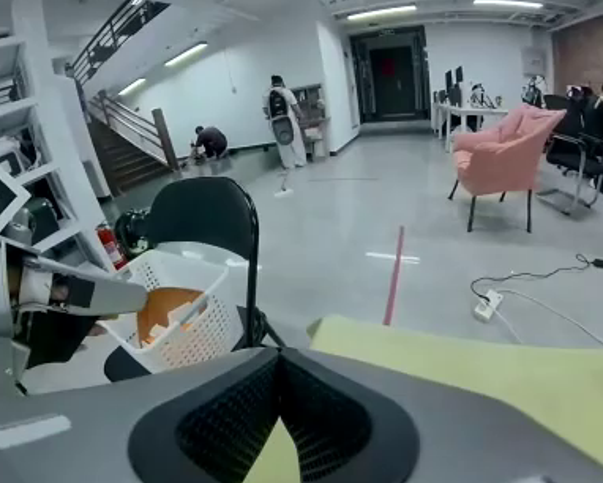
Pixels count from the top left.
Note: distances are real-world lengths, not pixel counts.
Query: Distance of pixel (x=297, y=187) relative to pixel (x=431, y=202)?
Result: The direct distance between pixel (x=431, y=202) and pixel (x=297, y=187) works out to 155 centimetres.
Query: What distance separates pixel (x=321, y=13) from the camera?
Result: From where the picture was taken, pixel (x=321, y=13) is about 316 centimetres away.
Query: In terms of distance from the camera, does pixel (x=297, y=187) exceed pixel (x=138, y=95)? True or false?
Result: false
Query: Measure how far pixel (x=321, y=13) and pixel (x=318, y=341) are from each other.
Result: The straight-line distance between pixel (x=321, y=13) and pixel (x=318, y=341) is 493 centimetres.
Query: Is pixel (x=431, y=202) further back in the scene than pixel (x=270, y=335)? True or false?
Result: true
Query: Estimate depth: pixel (x=318, y=341).
Result: The camera is separated from pixel (x=318, y=341) by 54 centimetres.
